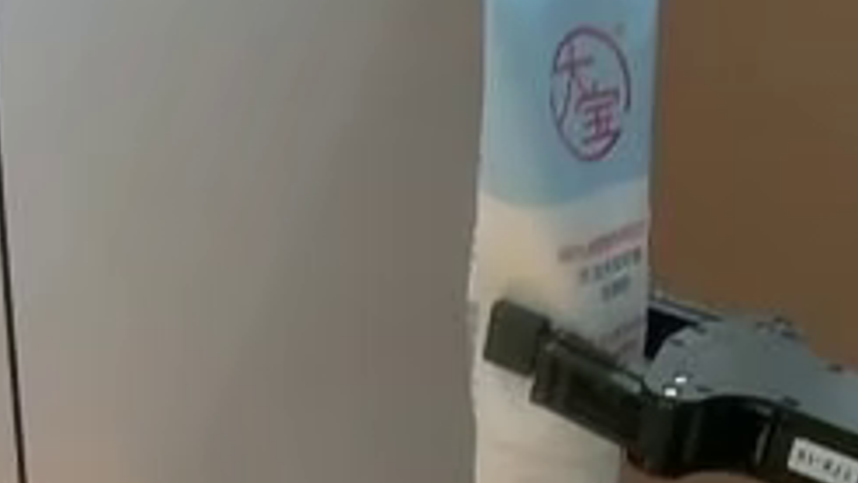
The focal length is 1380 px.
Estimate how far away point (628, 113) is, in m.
0.404
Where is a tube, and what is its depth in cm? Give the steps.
Position in the image: (558, 243)
Edges: (475, 234), (647, 239)
Apparent span = sqrt((647 - 475)**2 + (239 - 234)**2) = 172 px
Physical span ~ 5.4 cm
Depth = focal length * physical span / apparent span = 1380 * 5.4 / 172 = 43.3 cm
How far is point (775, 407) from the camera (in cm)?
38.4
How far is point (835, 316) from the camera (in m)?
0.866
